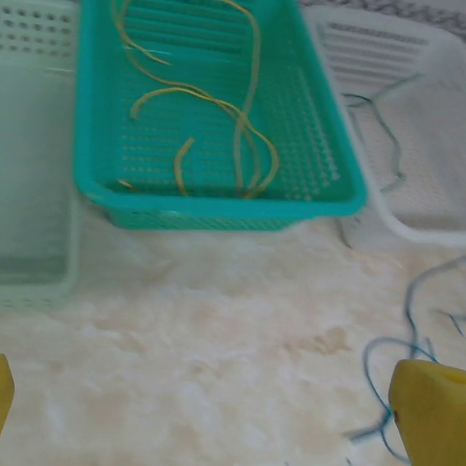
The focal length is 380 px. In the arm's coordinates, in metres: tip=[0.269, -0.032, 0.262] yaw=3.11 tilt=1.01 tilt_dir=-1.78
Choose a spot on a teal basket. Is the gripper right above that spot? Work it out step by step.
Teal basket: at (125, 154)
Spot straight below the gripper: (115, 432)
Gap right in the picture ~ -0.022 m (measured parallel to the ground, though from here the point appears right of the landing spot)
Gap up in the picture ~ 0.276 m
Picture right, in the arm's axes = (cos(yaw), sin(yaw)) = (cos(3.11), sin(3.11)) = (-1.000, 0.032)
Picture up, in the arm's axes = (-sin(yaw), cos(yaw)) = (-0.032, -1.000)
Move = gap right * picture right + gap up * picture up = -0.022 * (-1.000, 0.032) + 0.276 * (-0.032, -1.000) = (0.013, -0.277) m
New position = tip + move = (0.269, -0.032) + (0.013, -0.277) = (0.282, -0.309) m
Length of the move = sqrt(0.013**2 + (-0.277)**2) = 0.277 m
Lined up (within 0.02 m)? 0.277 >= 0.02, so no
